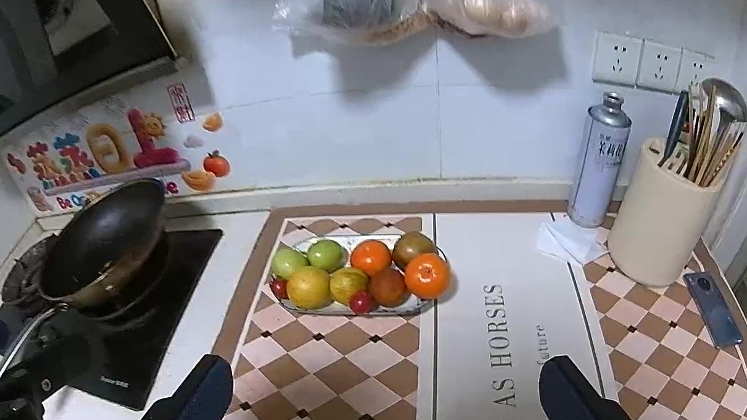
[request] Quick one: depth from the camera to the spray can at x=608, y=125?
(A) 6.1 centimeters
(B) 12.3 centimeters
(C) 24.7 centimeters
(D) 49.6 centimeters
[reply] (D) 49.6 centimeters
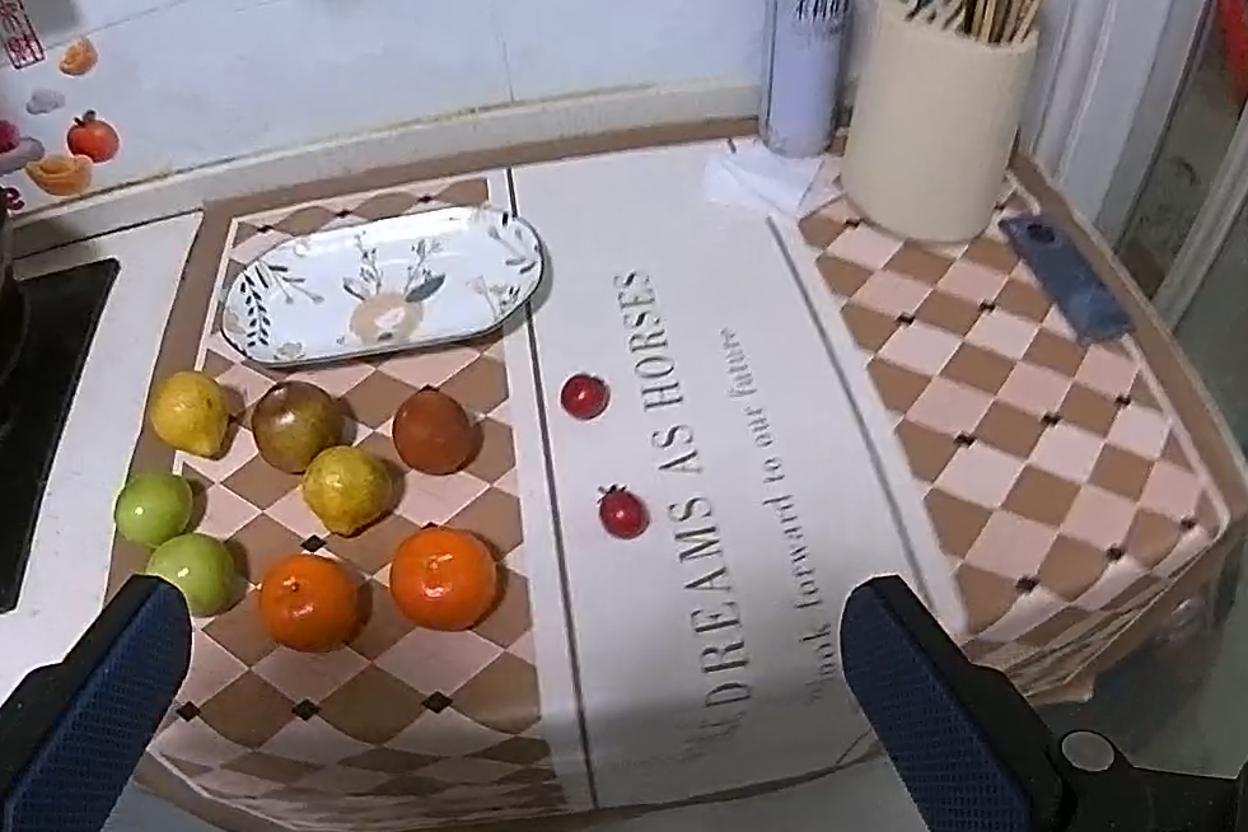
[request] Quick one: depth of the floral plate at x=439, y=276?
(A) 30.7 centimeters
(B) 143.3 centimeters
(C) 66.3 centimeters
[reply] (C) 66.3 centimeters
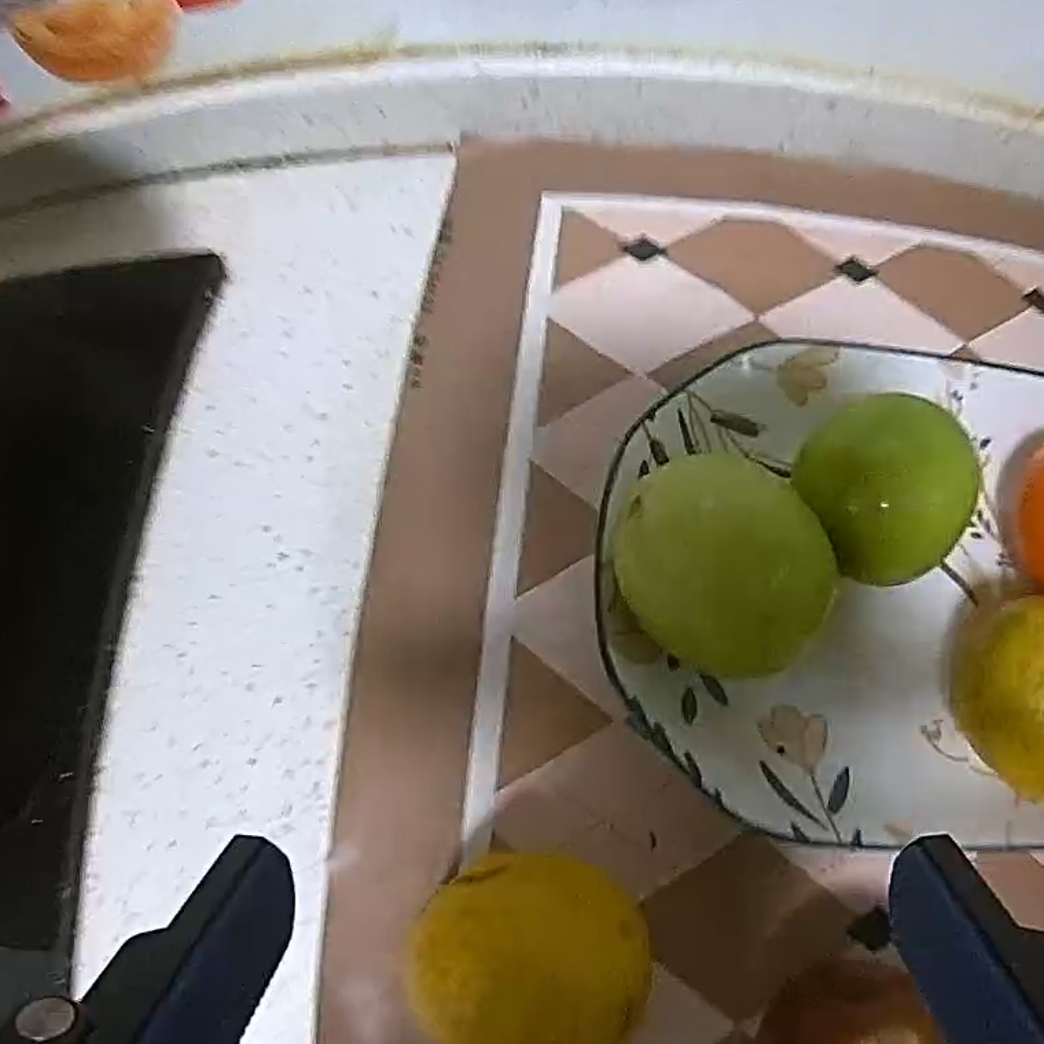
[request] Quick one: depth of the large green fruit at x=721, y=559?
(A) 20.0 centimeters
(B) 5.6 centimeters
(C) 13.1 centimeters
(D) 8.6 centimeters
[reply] (A) 20.0 centimeters
